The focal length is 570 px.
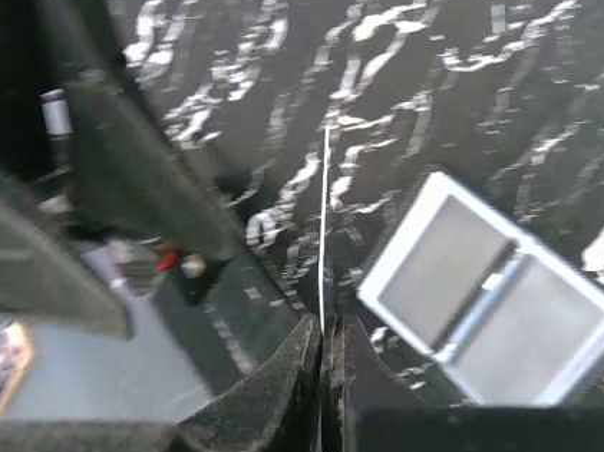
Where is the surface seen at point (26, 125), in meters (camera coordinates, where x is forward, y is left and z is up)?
(0.219, 0.100, 0.037)

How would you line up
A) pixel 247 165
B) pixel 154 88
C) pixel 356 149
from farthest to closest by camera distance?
pixel 154 88
pixel 247 165
pixel 356 149

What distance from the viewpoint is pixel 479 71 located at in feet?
1.11

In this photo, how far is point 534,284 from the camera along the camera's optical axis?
29.9 cm

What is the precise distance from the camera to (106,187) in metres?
0.23

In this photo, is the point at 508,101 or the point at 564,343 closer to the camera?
the point at 564,343

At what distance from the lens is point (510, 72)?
327 mm

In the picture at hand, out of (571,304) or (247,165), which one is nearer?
(571,304)

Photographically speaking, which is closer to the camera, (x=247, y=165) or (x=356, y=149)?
(x=356, y=149)

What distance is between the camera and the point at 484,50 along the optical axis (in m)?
0.34

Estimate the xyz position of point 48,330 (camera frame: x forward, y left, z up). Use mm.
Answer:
(691, 300, -125)

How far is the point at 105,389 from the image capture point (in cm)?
60.3

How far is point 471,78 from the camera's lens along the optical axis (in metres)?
0.34

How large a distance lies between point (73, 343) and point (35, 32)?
1.664ft

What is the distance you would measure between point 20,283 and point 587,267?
26.4 centimetres

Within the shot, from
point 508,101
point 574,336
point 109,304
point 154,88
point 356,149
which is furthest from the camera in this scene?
point 154,88

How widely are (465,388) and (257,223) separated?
0.21 meters

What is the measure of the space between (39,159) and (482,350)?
24.3 centimetres

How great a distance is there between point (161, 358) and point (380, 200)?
0.920 ft

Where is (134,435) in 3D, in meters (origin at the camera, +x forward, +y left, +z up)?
(0.034, 0.010, -0.012)

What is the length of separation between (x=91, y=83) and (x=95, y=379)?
0.48m

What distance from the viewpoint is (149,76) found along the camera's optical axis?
1.875 feet

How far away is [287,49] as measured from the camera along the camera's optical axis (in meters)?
0.45
